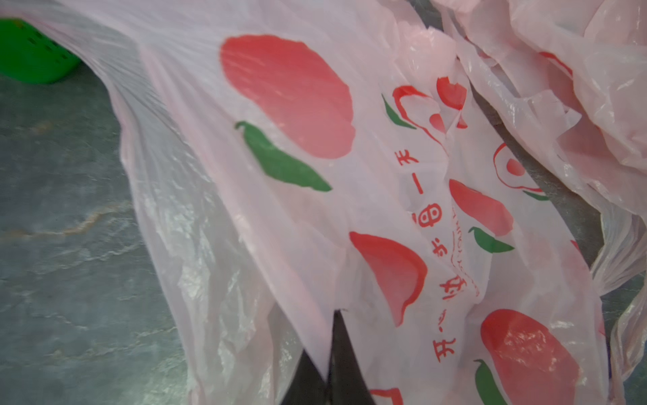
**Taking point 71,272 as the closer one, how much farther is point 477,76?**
About 3.5 cm.

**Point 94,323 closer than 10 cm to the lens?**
Nope.

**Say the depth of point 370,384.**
About 14.2 cm.

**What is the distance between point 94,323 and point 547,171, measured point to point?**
About 42.3 cm.

